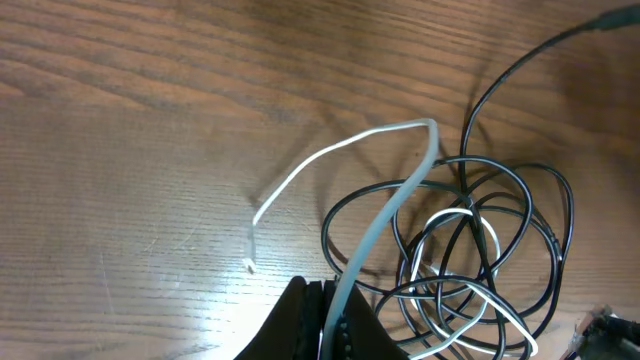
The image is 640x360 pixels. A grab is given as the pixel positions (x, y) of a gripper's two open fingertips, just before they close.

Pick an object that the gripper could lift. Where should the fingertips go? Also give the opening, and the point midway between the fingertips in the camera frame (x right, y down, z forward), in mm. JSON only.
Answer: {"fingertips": [[485, 179], [500, 151]], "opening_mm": 28, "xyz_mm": [153, -14, 289]}

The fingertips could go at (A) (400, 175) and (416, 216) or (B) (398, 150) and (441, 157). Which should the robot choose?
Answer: B

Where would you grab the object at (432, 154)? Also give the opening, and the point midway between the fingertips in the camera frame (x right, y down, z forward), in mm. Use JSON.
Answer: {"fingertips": [[423, 131], [440, 162]], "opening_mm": 27, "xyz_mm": [81, -25, 239]}

